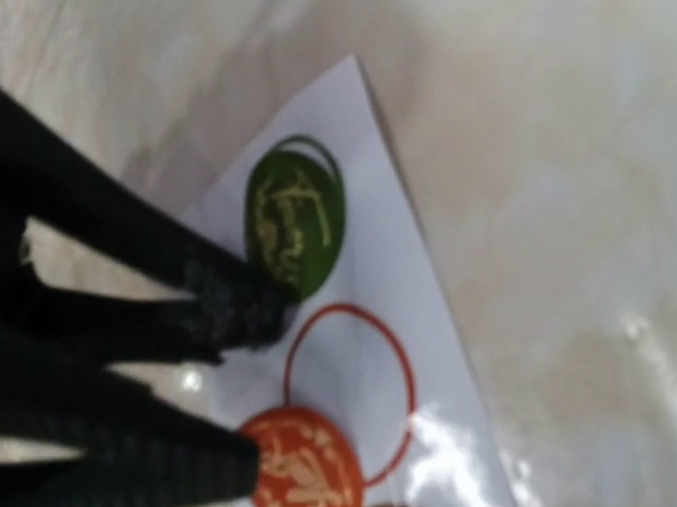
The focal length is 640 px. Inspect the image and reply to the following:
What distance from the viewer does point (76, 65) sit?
0.718 ft

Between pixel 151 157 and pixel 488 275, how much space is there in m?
0.109

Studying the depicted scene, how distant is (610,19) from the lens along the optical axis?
0.080m

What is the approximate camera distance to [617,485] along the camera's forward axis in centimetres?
7.4

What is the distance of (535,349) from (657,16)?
0.048 metres

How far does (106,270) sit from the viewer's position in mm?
180

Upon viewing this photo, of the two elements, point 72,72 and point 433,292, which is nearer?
point 433,292

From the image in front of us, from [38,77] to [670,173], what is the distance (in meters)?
0.254

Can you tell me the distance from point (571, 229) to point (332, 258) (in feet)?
0.147

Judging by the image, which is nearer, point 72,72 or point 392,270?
point 392,270

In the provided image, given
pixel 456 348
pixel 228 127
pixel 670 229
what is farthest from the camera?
pixel 228 127

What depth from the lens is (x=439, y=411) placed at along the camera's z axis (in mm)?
95

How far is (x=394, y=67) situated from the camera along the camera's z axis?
0.354 feet

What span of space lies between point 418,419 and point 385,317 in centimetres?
1.8

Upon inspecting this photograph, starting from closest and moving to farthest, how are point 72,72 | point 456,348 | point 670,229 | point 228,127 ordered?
point 670,229
point 456,348
point 228,127
point 72,72

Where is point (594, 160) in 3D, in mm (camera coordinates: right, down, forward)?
(34, -13, 81)

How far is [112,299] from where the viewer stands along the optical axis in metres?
0.129

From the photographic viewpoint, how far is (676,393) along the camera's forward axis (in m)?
0.070

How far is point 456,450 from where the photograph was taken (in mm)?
92

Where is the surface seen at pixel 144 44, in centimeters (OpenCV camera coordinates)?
(-5.8, -6.2, 17.9)

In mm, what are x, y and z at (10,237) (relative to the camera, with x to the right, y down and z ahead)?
(-67, -3, 121)

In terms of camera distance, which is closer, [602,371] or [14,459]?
[602,371]
